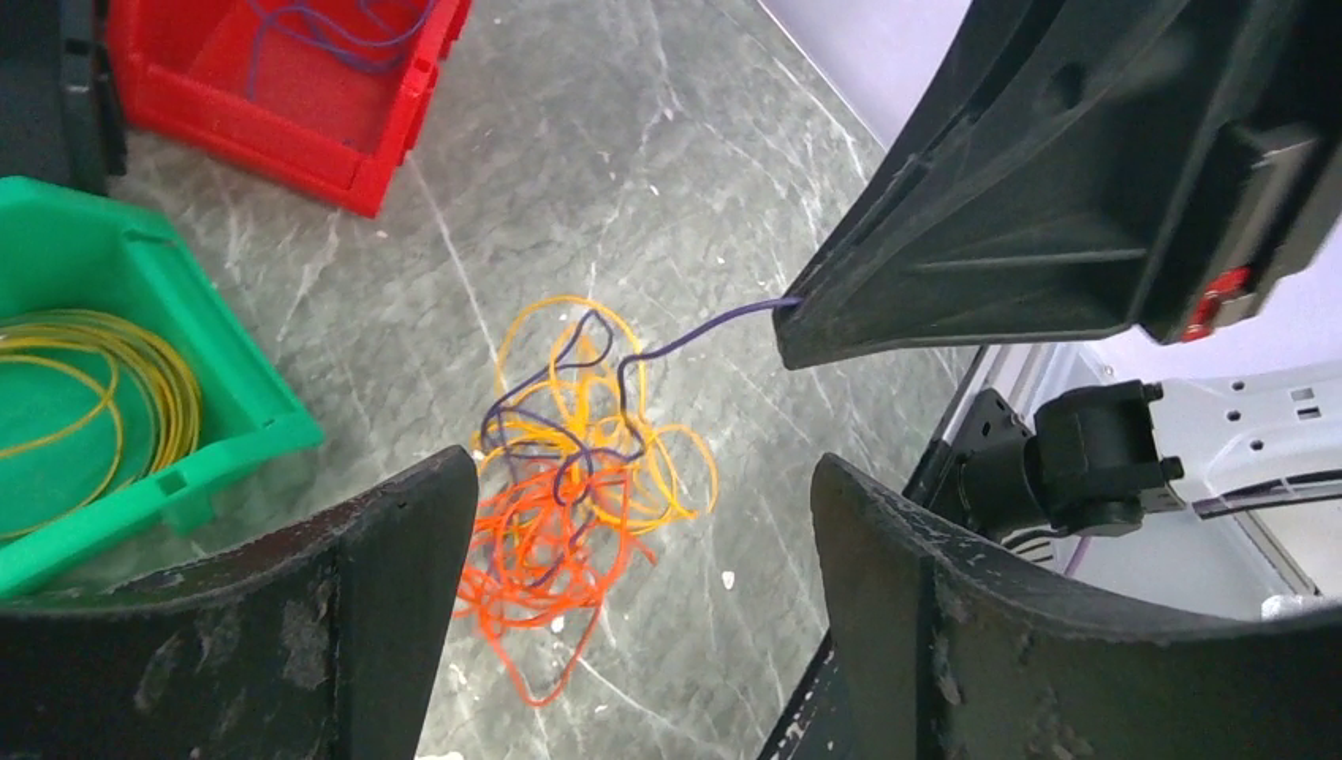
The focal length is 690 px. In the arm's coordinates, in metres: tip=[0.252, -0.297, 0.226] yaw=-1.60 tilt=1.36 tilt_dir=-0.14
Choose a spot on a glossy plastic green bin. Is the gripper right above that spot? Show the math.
Glossy plastic green bin: at (95, 254)
Spot straight below the gripper: (439, 592)
Gap right in the picture ≈ -0.159 m
Gap up in the picture ≈ 0.111 m
Picture right, in the arm's axes = (cos(yaw), sin(yaw)) = (cos(-1.60), sin(-1.60)) = (-0.029, -1.000)
Picture up, in the arm's axes = (-sin(yaw), cos(yaw)) = (1.000, -0.029)
Move = gap right × picture right + gap up × picture up = -0.159 × (-0.029, -1.000) + 0.111 × (1.000, -0.029) = (0.116, 0.156) m
Goal = tip + move = (0.252, -0.297) + (0.116, 0.156) = (0.368, -0.141) m
Distance to move = √(0.116² + 0.156²) = 0.194 m
Lined up (within 0.02 m)? 0.194 ≥ 0.02, so no
